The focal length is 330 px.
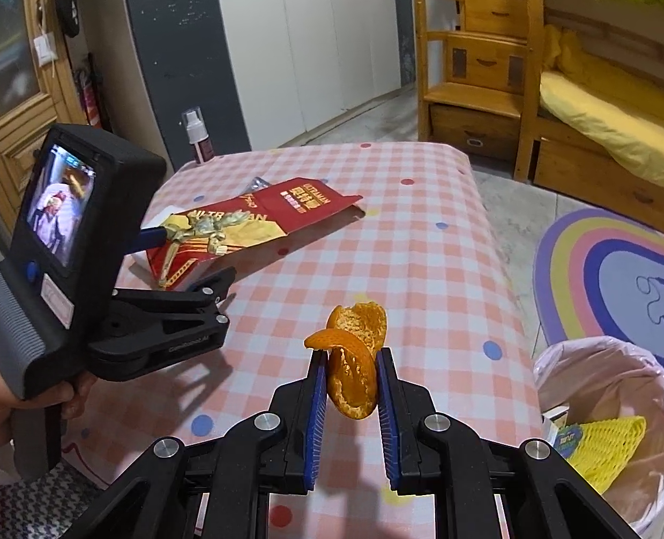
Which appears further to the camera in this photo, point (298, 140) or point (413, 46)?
point (413, 46)

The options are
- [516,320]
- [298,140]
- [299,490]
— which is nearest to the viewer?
[299,490]

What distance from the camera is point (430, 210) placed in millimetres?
305

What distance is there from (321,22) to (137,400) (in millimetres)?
1810

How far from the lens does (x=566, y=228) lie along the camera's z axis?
0.89 metres

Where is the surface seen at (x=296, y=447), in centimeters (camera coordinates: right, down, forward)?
(-0.9, 4.2, 6.9)

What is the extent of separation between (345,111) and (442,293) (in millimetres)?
1855

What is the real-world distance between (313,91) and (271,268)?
1565 mm

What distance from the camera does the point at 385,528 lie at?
0.12 metres

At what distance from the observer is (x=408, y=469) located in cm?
6.1

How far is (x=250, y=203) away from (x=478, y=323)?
22.2 cm

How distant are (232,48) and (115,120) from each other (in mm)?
592

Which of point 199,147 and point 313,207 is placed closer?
point 313,207

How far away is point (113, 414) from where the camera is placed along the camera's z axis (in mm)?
179

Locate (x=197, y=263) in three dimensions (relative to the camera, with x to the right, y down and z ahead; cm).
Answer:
(-10.3, -0.5, 23.8)

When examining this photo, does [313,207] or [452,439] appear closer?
[452,439]

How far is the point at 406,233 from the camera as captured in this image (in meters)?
0.28

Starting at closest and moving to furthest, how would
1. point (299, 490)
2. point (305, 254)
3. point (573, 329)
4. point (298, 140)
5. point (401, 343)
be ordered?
point (299, 490)
point (401, 343)
point (305, 254)
point (573, 329)
point (298, 140)

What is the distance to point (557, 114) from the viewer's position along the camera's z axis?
0.86m

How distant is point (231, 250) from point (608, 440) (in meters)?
0.48

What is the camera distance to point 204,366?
204mm

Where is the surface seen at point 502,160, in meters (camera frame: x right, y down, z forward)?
(0.738, -0.482, 1.250)

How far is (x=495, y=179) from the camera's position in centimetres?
116.5
